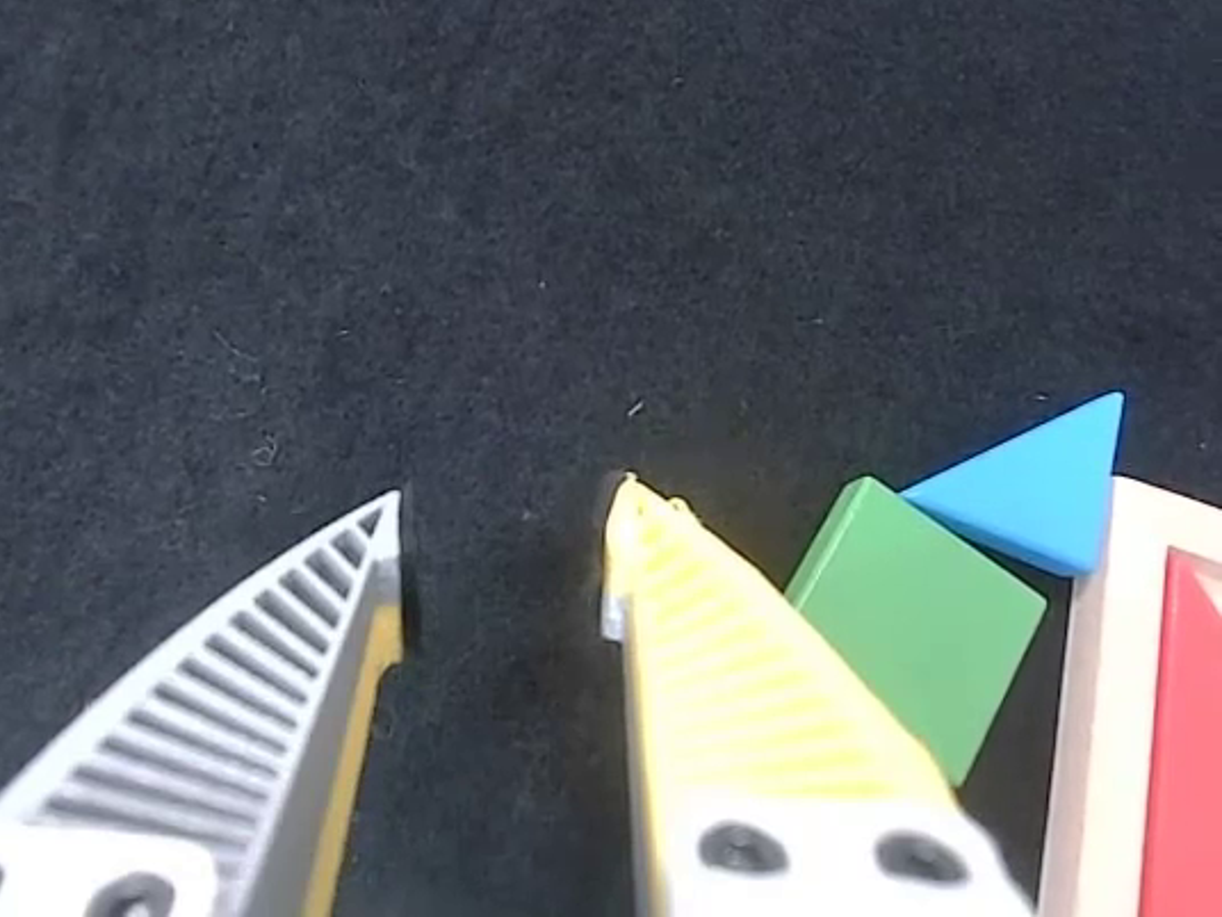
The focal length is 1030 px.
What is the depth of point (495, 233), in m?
0.186
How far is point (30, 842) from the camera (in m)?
0.076
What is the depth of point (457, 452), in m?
0.172
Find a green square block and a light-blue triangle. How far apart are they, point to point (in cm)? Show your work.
Green square block: pixel (915, 610), depth ≈ 16.2 cm
Light-blue triangle: pixel (1029, 484), depth ≈ 17.6 cm
Offset in the image plane ≈ 3.1 cm
Depth offset = 17.6 − 16.2 = 1.4 cm
Straight-line distance = √(offset in the image plane² + depth offset²) = √(3.1² + 1.4²) = 3.4 cm
